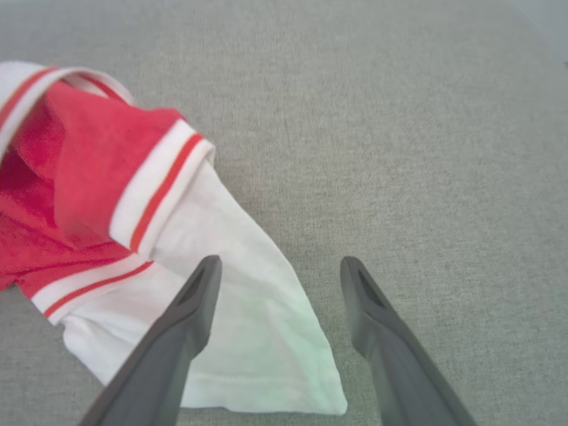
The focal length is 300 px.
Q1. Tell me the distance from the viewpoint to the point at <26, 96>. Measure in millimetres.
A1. The point at <26, 96> sits 103 millimetres from the camera.

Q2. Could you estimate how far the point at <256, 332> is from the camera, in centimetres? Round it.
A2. The estimated depth of the point at <256, 332> from the camera is 13 centimetres.

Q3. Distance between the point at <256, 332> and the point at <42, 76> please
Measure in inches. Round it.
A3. A string stretched from the point at <256, 332> to the point at <42, 76> would measure 5 inches.

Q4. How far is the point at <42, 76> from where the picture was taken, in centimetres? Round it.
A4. From where the picture was taken, the point at <42, 76> is about 10 centimetres away.

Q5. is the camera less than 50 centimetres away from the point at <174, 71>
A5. Yes.

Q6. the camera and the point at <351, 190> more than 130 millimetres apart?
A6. Yes.

